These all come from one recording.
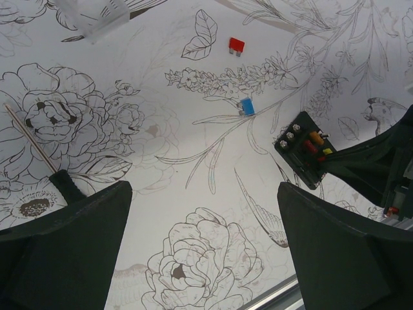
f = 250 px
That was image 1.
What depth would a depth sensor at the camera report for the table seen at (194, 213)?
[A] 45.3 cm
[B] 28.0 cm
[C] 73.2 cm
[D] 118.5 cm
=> B
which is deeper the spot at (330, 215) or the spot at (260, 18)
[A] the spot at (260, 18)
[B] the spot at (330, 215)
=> A
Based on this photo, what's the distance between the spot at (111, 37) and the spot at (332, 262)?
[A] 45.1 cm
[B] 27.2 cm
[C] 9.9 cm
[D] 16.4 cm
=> B
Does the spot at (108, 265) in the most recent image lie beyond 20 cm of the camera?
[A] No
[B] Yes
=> A
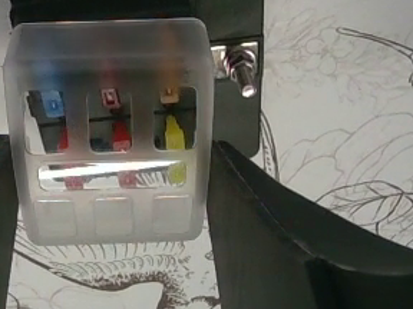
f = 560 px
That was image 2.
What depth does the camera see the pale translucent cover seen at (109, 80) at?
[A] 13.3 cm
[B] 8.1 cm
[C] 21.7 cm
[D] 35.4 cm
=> A
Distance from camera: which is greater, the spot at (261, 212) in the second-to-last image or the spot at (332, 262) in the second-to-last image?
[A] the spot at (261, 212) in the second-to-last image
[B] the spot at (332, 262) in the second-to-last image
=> A
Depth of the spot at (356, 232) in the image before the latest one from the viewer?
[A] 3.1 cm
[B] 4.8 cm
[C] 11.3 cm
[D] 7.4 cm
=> D
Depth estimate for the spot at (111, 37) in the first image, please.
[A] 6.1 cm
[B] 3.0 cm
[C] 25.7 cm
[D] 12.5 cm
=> C
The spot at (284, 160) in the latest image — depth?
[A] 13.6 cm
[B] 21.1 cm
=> B
